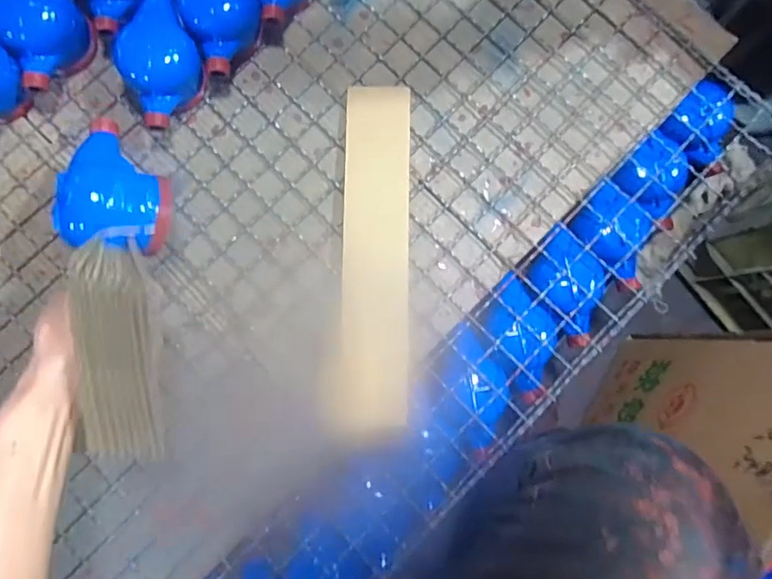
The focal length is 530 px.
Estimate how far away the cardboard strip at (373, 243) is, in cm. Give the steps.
Edges: (368, 86), (368, 440)
Actual size ≈ 39.0 cm
Size in pixels = 440 − 86 = 354 px
Distance = focal length × actual size ÷ size in pixels = 530 × 39.0 ÷ 354 = 58.4 cm
